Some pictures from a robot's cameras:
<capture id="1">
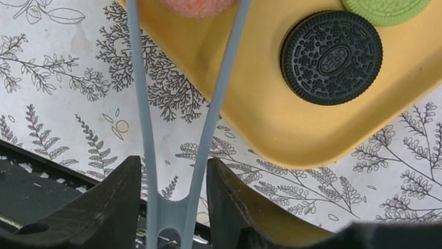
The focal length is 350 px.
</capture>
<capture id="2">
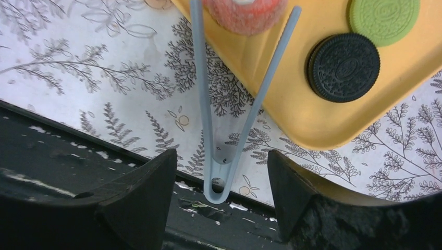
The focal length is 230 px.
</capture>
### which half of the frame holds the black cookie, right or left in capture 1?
right

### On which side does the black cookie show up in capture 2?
right

